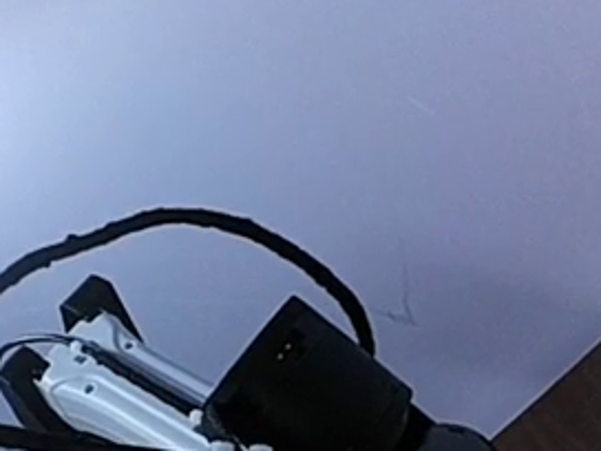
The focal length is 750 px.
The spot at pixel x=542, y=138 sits 0.796 metres from the camera.
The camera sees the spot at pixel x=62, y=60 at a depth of 0.755 metres.
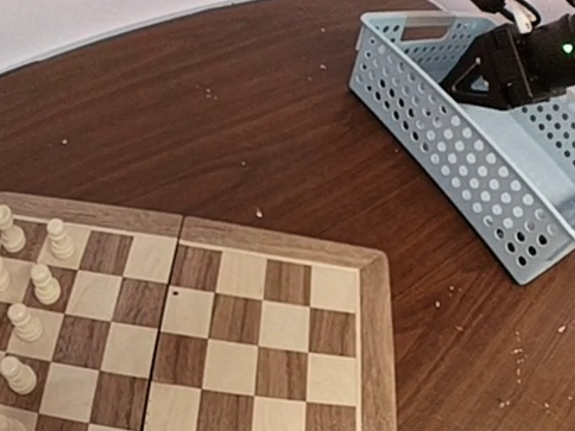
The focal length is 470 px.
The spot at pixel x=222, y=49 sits 0.488 metres from the camera.
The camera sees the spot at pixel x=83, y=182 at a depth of 0.345 metres.
